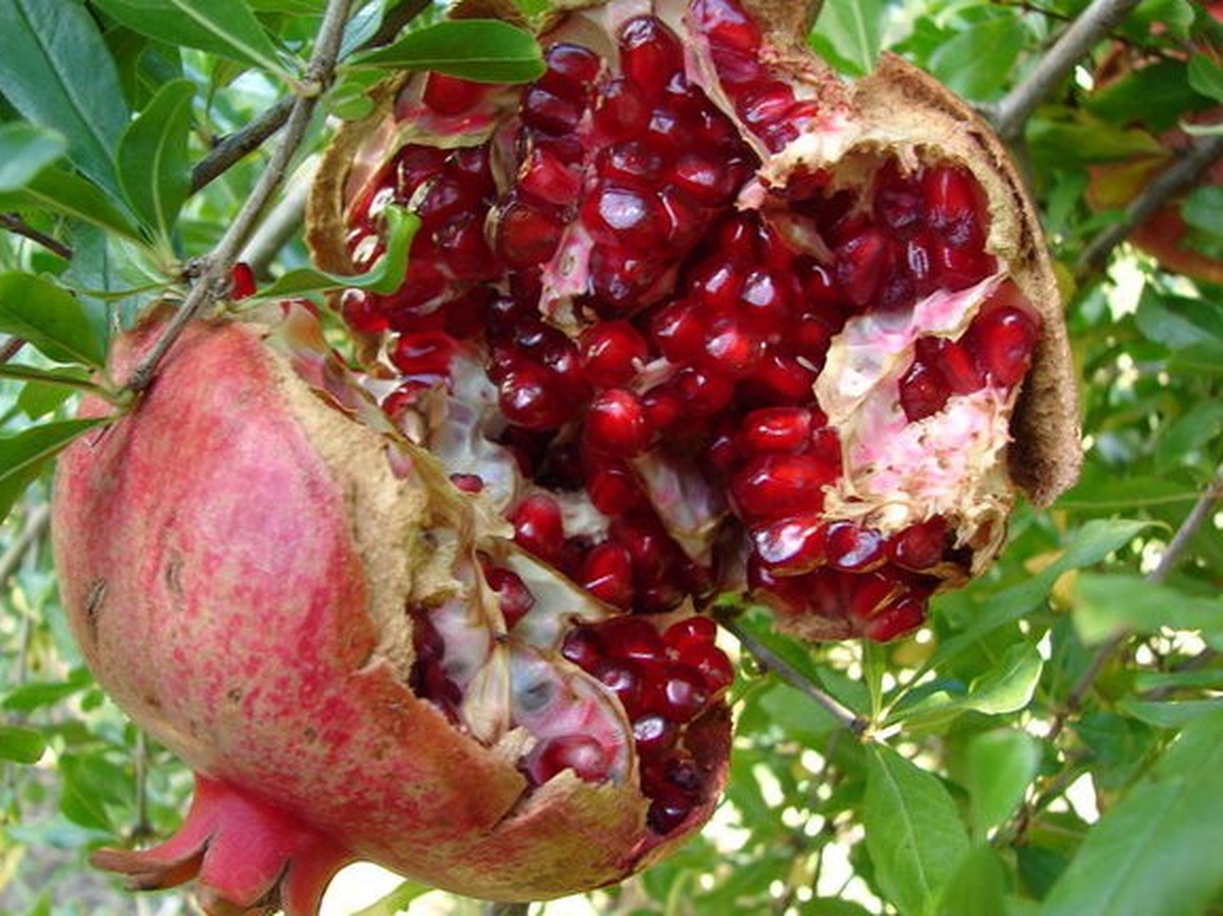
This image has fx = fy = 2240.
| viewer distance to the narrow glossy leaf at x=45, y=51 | 11.3 in |
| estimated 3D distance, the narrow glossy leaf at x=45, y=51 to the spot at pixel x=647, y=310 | 4.0 in |
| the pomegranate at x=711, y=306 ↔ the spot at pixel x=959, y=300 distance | 1.4 in |
